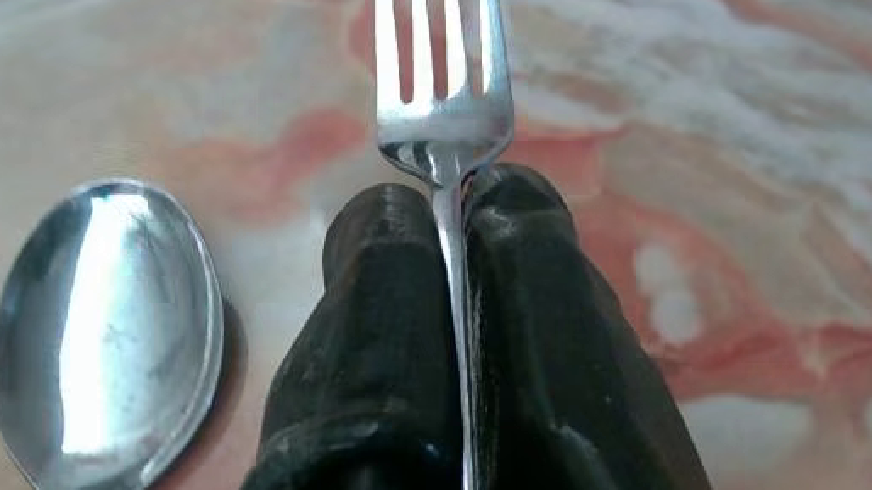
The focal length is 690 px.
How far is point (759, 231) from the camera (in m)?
0.148
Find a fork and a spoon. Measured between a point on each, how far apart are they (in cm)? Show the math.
Fork: pixel (440, 139), depth ≈ 12.3 cm
Spoon: pixel (107, 334), depth ≈ 11.7 cm
Difference across the image ≈ 6.6 cm
Depth difference = 12.3 - 11.7 = 0.6 cm
Straight-line distance = sqrt(difference across the image^2 + depth difference^2) = sqrt(6.6^2 + 0.6^2) = 6.6 cm
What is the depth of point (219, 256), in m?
0.133
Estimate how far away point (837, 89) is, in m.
0.178
